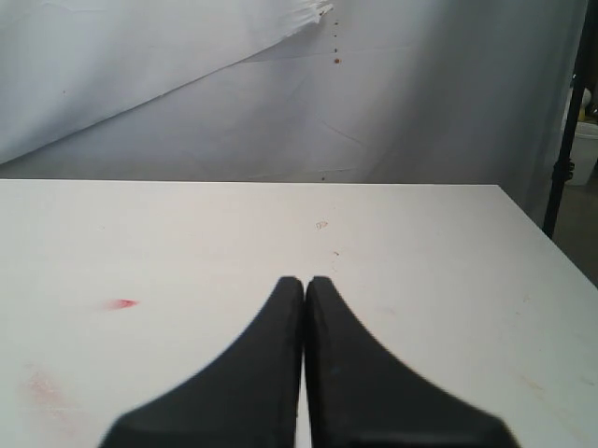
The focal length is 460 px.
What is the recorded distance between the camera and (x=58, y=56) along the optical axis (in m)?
0.888

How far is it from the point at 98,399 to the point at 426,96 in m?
0.825

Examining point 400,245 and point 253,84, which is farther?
point 253,84

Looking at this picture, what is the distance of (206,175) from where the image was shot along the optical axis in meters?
1.017

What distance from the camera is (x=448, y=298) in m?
0.466

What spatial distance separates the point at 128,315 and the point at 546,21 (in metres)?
0.907

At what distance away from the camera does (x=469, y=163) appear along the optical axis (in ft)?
3.356

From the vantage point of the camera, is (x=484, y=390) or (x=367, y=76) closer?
(x=484, y=390)

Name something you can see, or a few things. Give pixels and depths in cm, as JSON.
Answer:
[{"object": "dark stand", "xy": [564, 141], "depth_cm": 93.0}]

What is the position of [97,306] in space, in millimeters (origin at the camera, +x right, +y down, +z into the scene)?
(-191, 96, 442)

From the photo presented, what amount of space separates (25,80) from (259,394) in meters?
1.030

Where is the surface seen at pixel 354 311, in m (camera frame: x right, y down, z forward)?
(0.054, 0.102, 0.443)

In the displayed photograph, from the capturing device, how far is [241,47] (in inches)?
35.32

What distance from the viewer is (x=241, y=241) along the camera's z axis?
1.819 ft

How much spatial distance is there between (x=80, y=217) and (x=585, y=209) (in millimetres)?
2148

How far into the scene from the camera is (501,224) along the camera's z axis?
60.8 cm

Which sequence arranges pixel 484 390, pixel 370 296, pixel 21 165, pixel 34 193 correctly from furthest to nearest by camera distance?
pixel 21 165 > pixel 34 193 > pixel 370 296 > pixel 484 390

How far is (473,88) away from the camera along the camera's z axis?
94.9 centimetres
